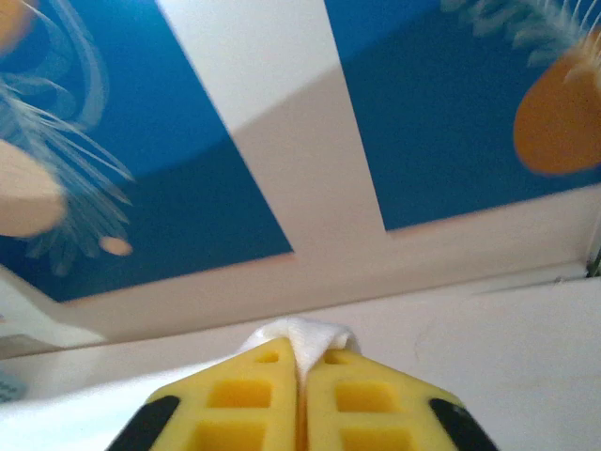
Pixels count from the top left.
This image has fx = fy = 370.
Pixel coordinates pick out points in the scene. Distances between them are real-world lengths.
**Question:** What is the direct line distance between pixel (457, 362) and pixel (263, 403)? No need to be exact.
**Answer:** around 456 mm

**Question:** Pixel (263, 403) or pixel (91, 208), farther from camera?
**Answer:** pixel (91, 208)

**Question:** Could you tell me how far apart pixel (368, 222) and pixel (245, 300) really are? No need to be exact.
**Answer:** around 243 mm

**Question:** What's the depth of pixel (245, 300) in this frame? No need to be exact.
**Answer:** around 580 mm

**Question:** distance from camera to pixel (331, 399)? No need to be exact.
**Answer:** around 64 mm

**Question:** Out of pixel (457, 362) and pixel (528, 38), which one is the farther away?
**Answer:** pixel (457, 362)

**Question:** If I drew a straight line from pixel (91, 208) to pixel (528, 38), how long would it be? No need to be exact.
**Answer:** around 482 mm

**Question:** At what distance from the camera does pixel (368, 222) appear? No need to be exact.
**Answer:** around 455 mm

